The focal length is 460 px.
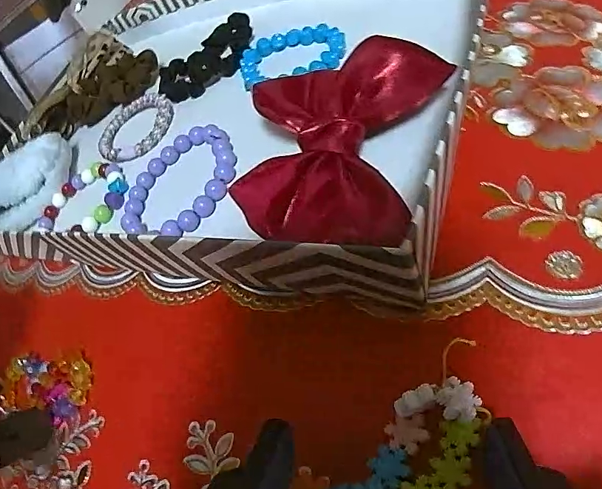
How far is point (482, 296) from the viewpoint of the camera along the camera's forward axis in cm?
13.5

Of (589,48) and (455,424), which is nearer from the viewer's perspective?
(455,424)

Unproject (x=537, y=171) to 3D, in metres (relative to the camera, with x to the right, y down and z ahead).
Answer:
(0.086, -0.030, 0.152)

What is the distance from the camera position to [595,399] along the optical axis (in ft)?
0.34

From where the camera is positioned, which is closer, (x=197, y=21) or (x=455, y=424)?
(x=455, y=424)

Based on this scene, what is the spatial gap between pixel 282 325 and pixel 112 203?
0.430ft

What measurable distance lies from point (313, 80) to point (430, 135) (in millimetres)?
56

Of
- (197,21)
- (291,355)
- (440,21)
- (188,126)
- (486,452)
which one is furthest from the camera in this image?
(197,21)

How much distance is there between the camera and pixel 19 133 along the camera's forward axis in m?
0.31

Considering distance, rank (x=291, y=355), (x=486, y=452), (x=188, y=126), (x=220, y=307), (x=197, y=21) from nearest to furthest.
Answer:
(x=486, y=452) < (x=291, y=355) < (x=220, y=307) < (x=188, y=126) < (x=197, y=21)

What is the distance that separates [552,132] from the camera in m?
0.16

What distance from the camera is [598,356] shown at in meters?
0.11

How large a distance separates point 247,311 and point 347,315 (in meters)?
0.04

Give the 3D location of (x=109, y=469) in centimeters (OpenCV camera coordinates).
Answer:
(-8.1, 8.5, 15.6)

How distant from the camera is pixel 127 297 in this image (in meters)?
0.20

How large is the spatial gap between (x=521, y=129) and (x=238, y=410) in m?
0.15

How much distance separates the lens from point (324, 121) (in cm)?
17.4

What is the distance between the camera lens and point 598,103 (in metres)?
0.16

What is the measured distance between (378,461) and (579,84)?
17.7 centimetres

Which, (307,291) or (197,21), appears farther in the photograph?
(197,21)

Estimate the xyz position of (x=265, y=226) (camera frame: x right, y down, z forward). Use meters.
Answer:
(-0.012, -0.006, 0.158)

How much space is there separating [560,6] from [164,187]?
0.24 metres

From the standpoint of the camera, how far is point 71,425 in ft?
0.57
